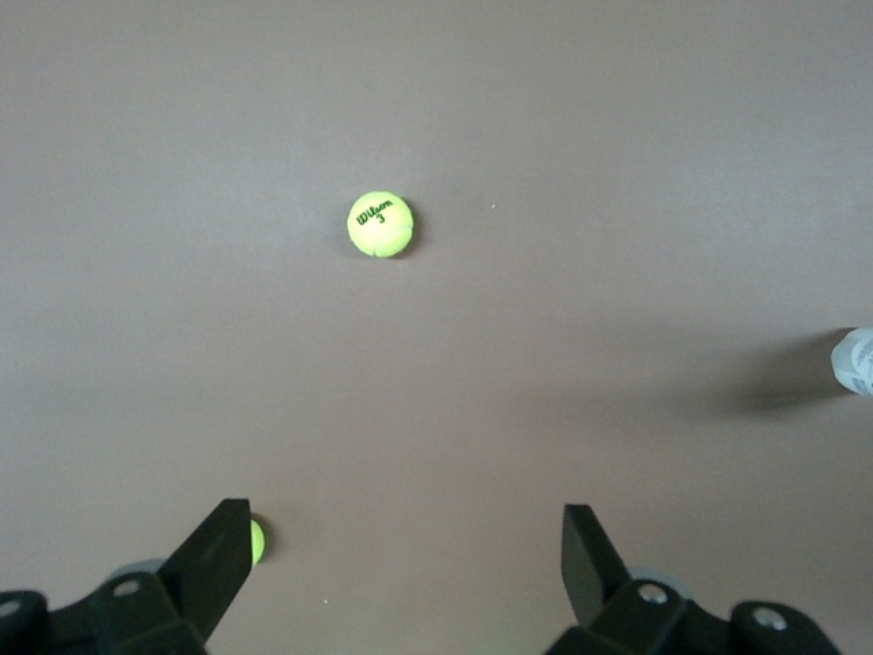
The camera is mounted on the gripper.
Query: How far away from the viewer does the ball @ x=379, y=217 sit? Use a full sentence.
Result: The estimated depth of the ball @ x=379, y=217 from the camera is 53.6 cm.
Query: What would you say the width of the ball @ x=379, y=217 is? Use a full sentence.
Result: For the ball @ x=379, y=217, the width is 6.6 cm.
